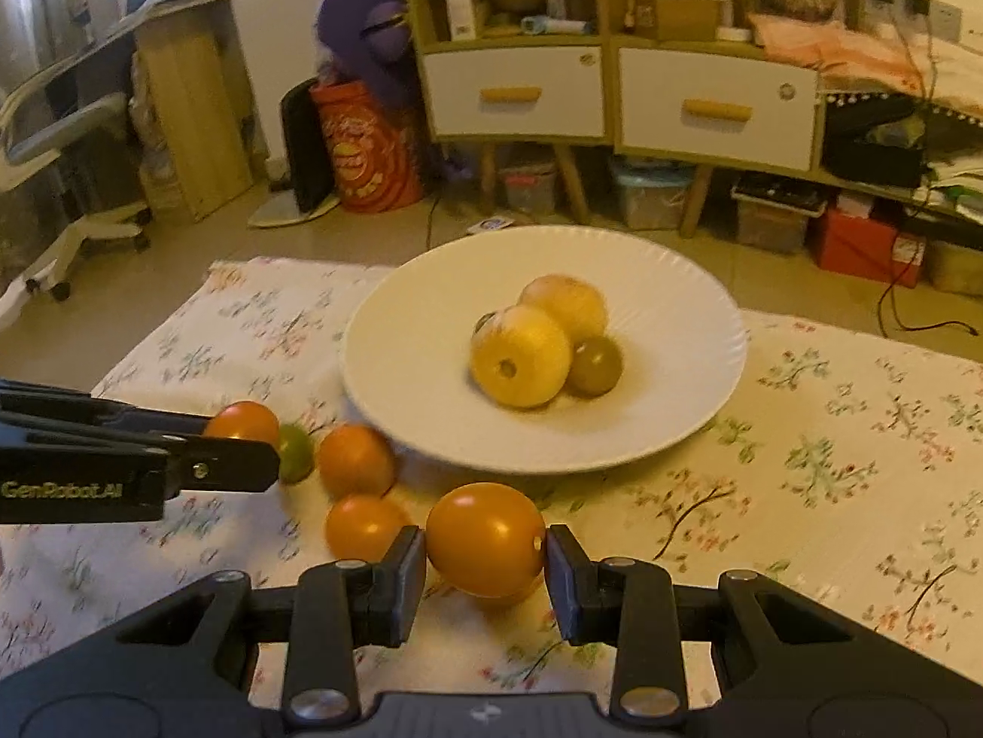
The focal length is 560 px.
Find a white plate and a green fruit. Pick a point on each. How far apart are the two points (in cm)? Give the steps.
White plate: pixel (674, 321), depth ~ 30.0 cm
Green fruit: pixel (293, 440), depth ~ 27.4 cm
Difference in the image plane ~ 21.4 cm
Depth difference = 30.0 - 27.4 = 2.6 cm
Total distance = sqrt(difference in the image plane**2 + depth difference**2) = sqrt(21.4**2 + 2.6**2) = 21.6 cm
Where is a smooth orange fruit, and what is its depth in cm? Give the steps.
Location: (486, 529)
Edges: (482, 597), (487, 482)
Span in the image = sqrt((487 - 482)**2 + (597 - 482)**2) = 115 px
Actual span ~ 2.9 cm
Depth = focal length * actual span / span in the image = 560 * 2.9 / 115 = 14.1 cm
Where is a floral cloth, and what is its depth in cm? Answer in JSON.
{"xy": [912, 488], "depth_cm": 21.8}
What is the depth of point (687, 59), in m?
0.789
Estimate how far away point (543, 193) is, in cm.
115.1
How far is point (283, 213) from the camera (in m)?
1.421
